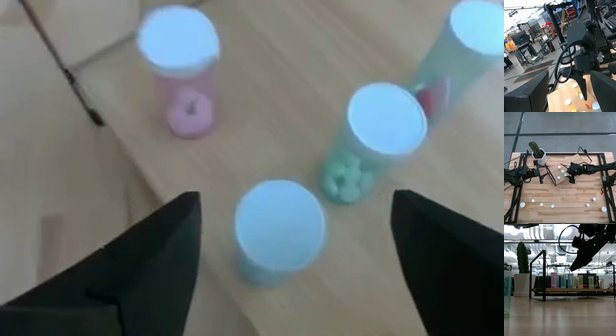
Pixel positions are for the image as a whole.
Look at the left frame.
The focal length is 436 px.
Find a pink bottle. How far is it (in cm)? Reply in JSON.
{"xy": [177, 68], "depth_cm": 14.3}
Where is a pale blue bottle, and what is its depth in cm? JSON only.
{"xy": [280, 228], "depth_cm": 12.1}
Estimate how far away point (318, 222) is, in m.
0.12
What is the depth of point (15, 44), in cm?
26.3
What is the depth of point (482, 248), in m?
0.07
